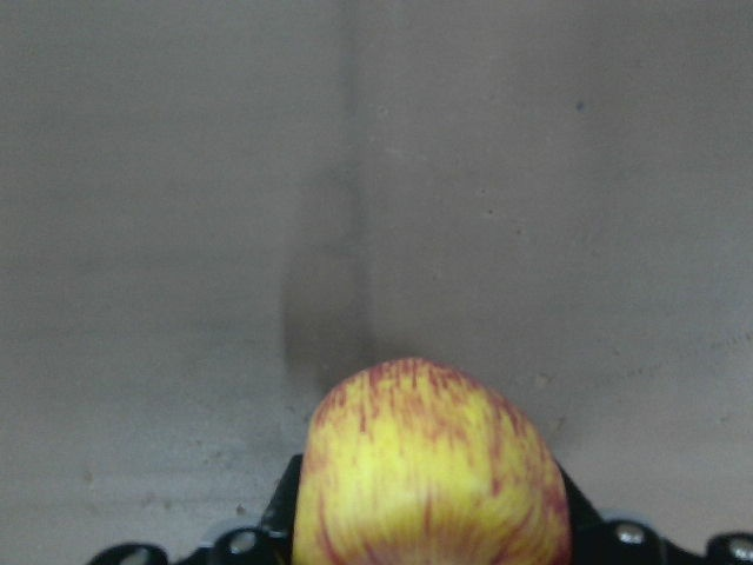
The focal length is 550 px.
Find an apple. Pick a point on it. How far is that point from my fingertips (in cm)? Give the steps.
Where the fingertips would meet: pixel (419, 480), depth ≈ 16.0 cm
Apple: pixel (425, 471), depth ≈ 9.9 cm
Forward = object depth − fingertip depth = 9.9 − 16.0 = -6.1 cm
Right of the fingertips ≈ -0.4 cm
Down from the fingertips ≈ -2.4 cm
Straight-line distance = √(forward² + right² + down²) = √((-6.1)² + (-0.4)² + (-2.4)²) = 6.6 cm
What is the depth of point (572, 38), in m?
0.145
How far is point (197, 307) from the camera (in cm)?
15.6
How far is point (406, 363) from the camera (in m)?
0.129
